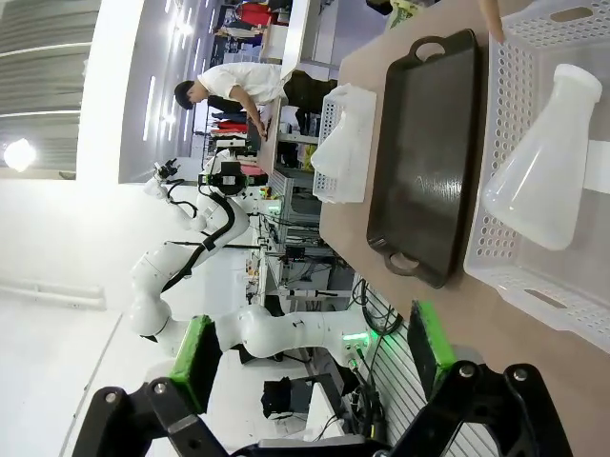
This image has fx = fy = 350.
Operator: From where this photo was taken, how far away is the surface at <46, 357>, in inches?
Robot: 119 inches
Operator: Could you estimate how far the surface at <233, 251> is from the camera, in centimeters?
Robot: 290 centimeters
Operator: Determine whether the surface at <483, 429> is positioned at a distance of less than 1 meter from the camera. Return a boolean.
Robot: true
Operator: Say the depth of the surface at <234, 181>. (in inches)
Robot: 34 inches
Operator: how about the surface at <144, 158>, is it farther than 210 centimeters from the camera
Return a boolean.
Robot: true
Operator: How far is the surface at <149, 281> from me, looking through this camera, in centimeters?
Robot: 90 centimeters
